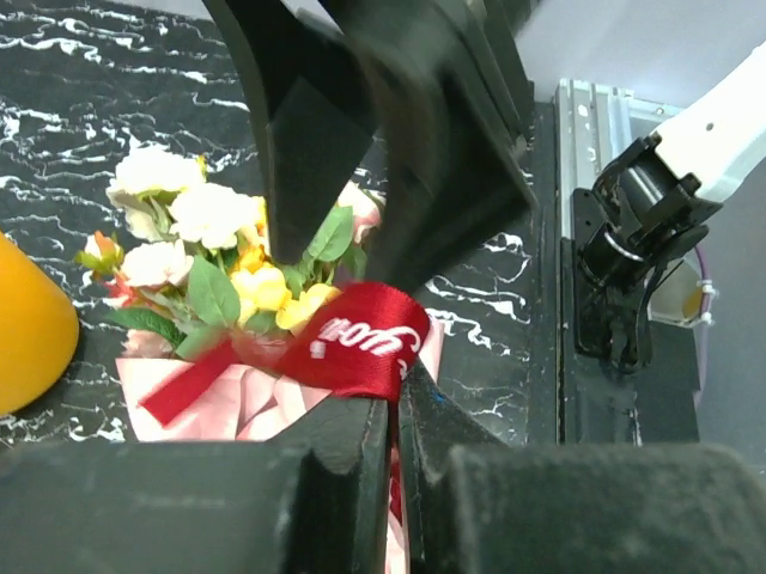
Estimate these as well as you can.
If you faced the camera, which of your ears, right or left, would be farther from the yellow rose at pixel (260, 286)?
left
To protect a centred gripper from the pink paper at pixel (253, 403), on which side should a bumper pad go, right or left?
left
